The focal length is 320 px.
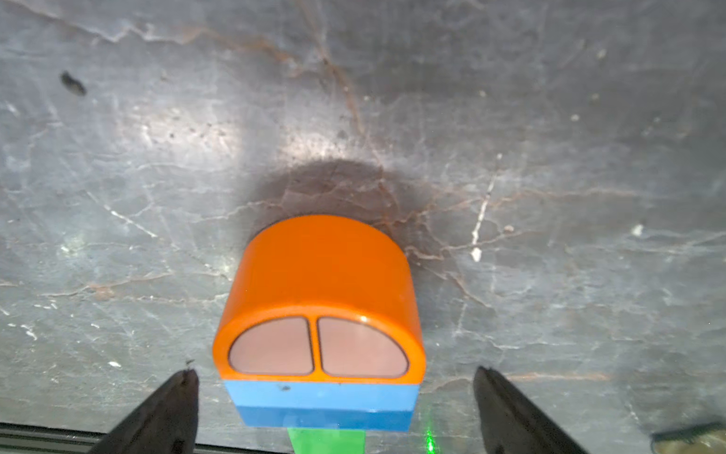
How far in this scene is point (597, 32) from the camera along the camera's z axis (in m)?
0.069

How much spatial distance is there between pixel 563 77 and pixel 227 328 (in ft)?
0.331

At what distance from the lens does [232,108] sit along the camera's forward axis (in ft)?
0.248

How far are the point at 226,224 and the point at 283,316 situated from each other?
39 mm

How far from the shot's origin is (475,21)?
0.218 ft

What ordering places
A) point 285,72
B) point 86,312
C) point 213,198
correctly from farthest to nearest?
point 86,312
point 213,198
point 285,72

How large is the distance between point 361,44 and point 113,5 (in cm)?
5.3

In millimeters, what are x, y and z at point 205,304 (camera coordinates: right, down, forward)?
(-66, 30, 128)

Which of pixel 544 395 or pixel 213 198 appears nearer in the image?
pixel 213 198

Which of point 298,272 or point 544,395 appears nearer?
point 298,272

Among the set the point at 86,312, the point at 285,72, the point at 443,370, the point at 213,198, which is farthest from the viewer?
the point at 443,370

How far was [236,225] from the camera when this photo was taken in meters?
0.101

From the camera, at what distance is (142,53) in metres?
0.066

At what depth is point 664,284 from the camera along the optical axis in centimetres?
12.5

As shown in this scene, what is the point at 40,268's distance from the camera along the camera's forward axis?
11.2 centimetres

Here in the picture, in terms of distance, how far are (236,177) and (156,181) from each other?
2.5 cm

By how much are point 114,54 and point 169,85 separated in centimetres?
1.3

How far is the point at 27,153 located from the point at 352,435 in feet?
0.471

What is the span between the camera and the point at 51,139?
0.258ft

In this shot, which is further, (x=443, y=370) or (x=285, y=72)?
(x=443, y=370)

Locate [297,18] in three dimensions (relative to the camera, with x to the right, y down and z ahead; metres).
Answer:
(-0.014, -0.042, 0.064)

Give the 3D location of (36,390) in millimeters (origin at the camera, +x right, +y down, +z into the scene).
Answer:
(-199, 93, 180)

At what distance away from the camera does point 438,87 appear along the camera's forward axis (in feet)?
0.246
